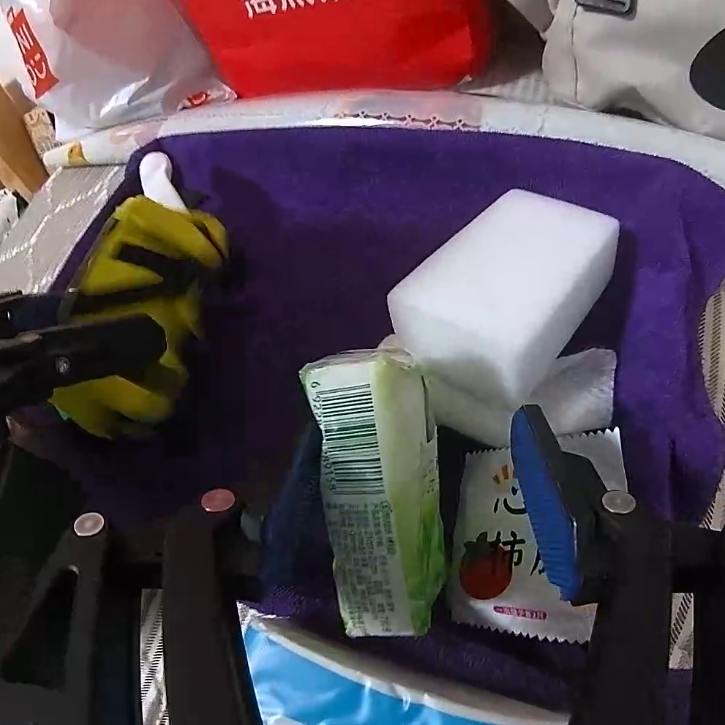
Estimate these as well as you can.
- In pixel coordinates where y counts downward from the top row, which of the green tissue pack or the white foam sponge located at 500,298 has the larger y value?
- the green tissue pack
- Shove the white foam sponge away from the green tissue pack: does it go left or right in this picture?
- right
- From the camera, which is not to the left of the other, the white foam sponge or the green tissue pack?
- the white foam sponge
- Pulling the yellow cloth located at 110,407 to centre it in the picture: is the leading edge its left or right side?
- right
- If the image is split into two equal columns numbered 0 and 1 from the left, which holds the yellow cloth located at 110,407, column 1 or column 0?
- column 0
